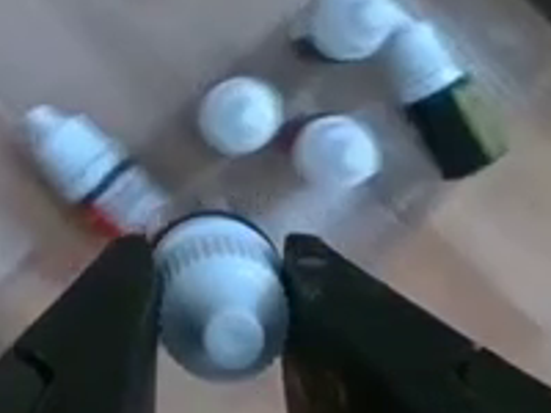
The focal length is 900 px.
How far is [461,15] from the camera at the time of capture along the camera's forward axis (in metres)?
0.26

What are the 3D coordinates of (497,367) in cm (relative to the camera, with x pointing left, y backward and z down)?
(-1.7, -7.6, 1.2)

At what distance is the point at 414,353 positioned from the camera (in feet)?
0.25

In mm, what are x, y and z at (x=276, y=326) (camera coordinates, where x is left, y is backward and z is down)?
(0, -102, 13)

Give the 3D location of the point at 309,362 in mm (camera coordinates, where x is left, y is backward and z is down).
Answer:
(-3, -91, 15)

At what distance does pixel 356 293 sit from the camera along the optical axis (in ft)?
0.30

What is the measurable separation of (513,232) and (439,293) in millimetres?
27

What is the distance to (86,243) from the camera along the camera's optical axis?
243 mm

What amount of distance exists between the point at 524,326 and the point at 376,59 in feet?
0.28

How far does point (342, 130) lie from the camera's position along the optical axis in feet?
0.81

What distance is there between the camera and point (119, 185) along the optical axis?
9.41 inches

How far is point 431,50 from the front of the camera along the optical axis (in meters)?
0.24

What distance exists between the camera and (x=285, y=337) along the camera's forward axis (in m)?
0.10

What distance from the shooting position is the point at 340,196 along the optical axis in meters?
0.25

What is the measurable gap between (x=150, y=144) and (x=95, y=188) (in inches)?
0.80

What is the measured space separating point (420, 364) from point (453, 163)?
6.94 inches
